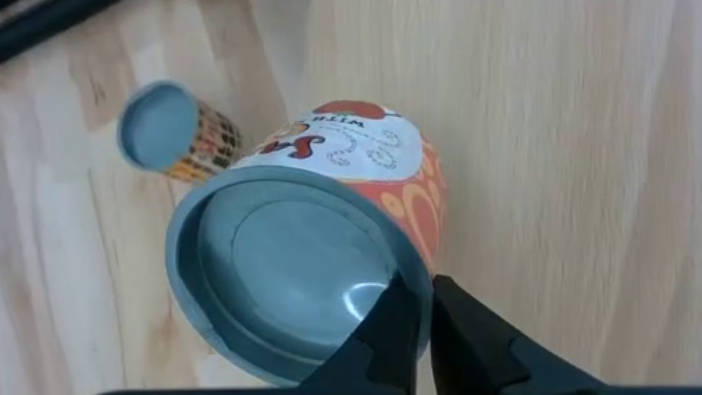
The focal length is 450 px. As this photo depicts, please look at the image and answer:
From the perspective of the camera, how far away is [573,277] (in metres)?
0.145

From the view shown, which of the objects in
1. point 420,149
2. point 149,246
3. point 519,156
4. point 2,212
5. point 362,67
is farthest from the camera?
point 2,212

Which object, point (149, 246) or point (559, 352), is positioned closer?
point (559, 352)

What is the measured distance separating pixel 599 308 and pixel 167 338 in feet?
1.013

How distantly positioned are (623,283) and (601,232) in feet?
0.058

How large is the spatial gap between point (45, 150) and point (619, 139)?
17.35 inches

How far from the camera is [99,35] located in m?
0.413

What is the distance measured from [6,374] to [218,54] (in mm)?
314

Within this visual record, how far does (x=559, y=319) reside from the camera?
0.144m

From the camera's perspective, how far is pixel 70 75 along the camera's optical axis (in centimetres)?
41.4

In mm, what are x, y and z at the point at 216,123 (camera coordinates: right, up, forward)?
(-95, 52, 328)

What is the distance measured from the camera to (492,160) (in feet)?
0.523

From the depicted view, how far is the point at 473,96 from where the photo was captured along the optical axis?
16.6 cm

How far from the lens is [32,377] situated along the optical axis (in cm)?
37.1

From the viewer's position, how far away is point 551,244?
0.149 m

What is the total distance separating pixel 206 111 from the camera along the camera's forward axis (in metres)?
0.321

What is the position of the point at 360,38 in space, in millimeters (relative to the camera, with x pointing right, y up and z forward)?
(4, 63, 182)

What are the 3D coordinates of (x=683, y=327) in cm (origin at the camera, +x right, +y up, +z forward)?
(10.6, -4.1, 13.3)

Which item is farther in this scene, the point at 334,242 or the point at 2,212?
the point at 2,212

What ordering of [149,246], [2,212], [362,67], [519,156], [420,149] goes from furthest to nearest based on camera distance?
[2,212] > [149,246] > [362,67] > [519,156] > [420,149]

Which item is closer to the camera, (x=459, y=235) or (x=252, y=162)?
(x=252, y=162)

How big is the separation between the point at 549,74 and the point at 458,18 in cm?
4.1

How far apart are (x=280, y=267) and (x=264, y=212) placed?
16 mm
